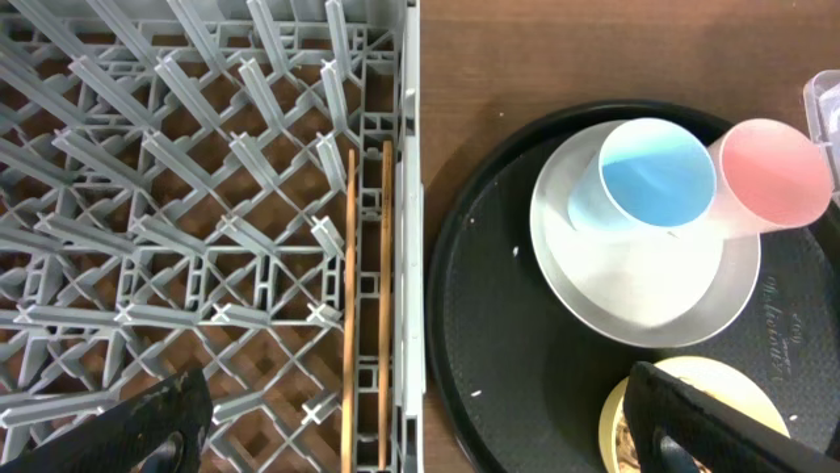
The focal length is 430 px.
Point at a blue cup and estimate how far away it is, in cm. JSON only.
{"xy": [643, 192], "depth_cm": 30.9}
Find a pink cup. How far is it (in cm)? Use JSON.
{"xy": [771, 166], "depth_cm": 28.3}
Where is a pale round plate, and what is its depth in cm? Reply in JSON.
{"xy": [651, 289], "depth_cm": 34.3}
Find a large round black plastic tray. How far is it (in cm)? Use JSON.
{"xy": [529, 369], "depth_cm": 32.4}
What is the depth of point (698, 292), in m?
0.34
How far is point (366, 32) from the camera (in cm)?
37.6
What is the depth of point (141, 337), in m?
0.31
